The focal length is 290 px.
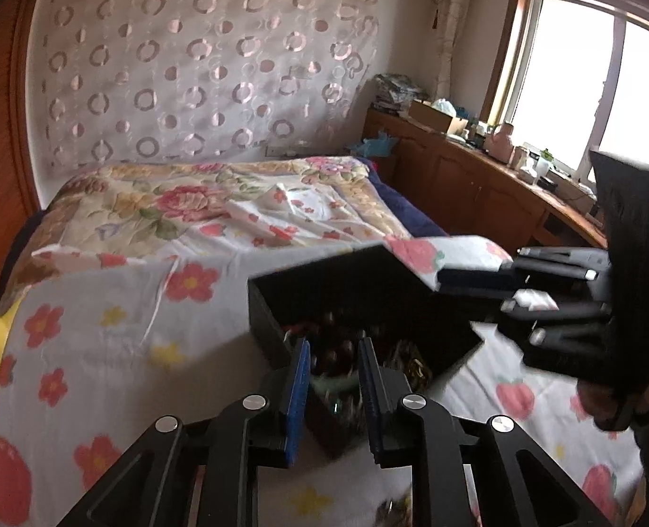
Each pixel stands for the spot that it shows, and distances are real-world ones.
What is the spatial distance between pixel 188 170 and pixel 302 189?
1.650 ft

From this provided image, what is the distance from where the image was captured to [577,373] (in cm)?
8.3

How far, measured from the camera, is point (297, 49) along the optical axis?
152.0cm

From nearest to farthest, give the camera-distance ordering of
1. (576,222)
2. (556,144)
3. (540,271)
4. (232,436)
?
(232,436) → (540,271) → (576,222) → (556,144)

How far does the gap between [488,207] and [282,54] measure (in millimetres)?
1557

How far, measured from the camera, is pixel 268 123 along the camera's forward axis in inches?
71.26

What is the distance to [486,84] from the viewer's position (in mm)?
1473

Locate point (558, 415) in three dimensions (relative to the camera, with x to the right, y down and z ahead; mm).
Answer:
(235, 152, 190)

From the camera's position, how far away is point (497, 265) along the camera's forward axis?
0.387 meters

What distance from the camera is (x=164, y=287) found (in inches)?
9.71

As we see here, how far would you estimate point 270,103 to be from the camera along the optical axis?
172.1cm

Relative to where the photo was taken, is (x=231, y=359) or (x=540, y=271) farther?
(x=231, y=359)

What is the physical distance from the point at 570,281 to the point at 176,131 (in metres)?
2.011

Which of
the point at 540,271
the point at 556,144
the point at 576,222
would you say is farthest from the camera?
the point at 556,144

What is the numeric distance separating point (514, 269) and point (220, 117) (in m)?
1.944

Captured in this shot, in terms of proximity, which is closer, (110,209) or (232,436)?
(232,436)

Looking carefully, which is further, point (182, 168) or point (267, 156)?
point (267, 156)

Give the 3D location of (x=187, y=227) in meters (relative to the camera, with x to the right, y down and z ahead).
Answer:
(-0.396, -0.106, 0.773)

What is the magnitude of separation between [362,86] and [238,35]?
0.973 meters

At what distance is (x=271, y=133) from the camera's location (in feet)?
6.122

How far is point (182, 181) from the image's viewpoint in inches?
39.98

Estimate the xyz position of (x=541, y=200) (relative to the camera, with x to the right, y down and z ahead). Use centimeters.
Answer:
(96.5, -29.4, 101.7)

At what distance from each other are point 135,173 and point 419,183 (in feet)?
5.103
